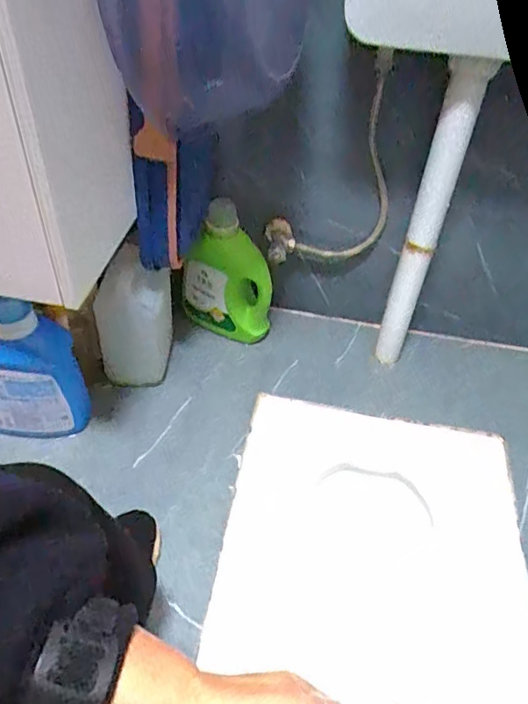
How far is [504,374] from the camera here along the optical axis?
3.524ft

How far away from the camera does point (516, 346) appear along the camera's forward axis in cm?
110.7

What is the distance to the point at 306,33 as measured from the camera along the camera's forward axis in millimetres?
667

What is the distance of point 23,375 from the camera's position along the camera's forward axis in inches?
31.15

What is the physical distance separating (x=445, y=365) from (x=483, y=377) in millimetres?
75

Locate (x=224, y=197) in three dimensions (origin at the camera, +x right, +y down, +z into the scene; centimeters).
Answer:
(-6.7, -25.7, 91.4)

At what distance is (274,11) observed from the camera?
1.998 feet

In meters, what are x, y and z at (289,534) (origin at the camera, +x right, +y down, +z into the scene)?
(0.041, 0.292, 0.876)

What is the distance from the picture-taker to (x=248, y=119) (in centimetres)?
77.5

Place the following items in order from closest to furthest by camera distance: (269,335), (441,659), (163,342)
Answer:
1. (441,659)
2. (163,342)
3. (269,335)

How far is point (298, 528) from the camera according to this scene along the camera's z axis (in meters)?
0.887

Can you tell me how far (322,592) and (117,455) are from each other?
0.386 metres

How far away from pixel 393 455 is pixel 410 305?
26.6cm

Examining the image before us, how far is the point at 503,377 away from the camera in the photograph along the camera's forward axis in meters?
1.071

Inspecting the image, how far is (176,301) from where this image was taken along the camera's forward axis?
108.2 cm

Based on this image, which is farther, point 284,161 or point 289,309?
point 289,309

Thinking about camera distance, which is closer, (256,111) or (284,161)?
(256,111)

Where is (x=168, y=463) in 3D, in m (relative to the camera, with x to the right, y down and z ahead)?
(-0.154, 0.181, 0.883)

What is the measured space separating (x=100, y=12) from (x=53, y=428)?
0.589m

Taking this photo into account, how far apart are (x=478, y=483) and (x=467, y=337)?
1.074ft

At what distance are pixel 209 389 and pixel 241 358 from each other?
0.320 feet

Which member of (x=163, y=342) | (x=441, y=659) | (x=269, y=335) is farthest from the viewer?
(x=269, y=335)

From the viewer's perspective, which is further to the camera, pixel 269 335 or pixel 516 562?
pixel 269 335
